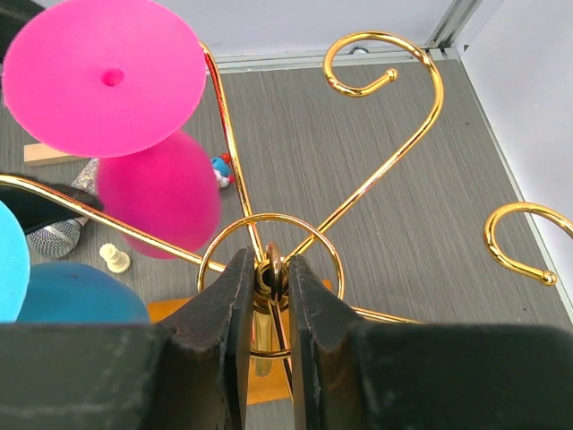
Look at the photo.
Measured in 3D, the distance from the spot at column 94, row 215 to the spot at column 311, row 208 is 368 millimetres.
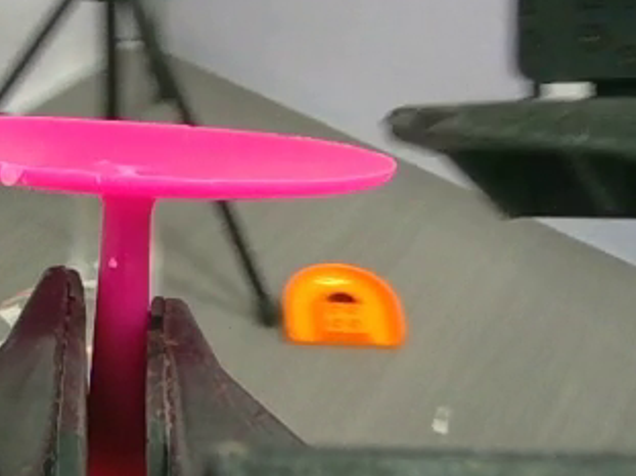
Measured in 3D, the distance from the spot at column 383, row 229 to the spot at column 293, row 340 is 180 millimetres.
